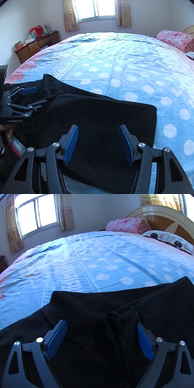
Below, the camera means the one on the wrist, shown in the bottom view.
Ranking the surface at (125, 342) and the surface at (49, 316) by depth, the farther comes out as the surface at (49, 316).
Ranking the surface at (141, 268) and the surface at (88, 362) by depth, the farther comes out as the surface at (141, 268).
Ranking the surface at (148, 249) and the surface at (105, 281) by depth, the farther comes out as the surface at (148, 249).
The camera's distance to the surface at (143, 240) comes out to 58.0cm.
The distance from the surface at (88, 362) to the surface at (141, 268) is 25.5cm.
